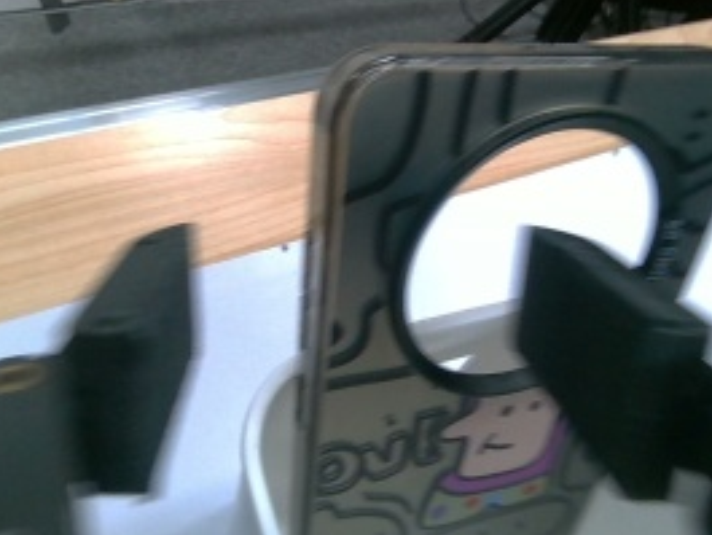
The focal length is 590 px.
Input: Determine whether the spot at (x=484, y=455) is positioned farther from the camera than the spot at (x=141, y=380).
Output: Yes.
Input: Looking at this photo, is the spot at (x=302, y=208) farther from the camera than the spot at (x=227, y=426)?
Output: Yes.
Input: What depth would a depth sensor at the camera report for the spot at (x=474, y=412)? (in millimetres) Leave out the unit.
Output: 121
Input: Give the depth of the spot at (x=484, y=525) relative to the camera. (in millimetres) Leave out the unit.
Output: 146
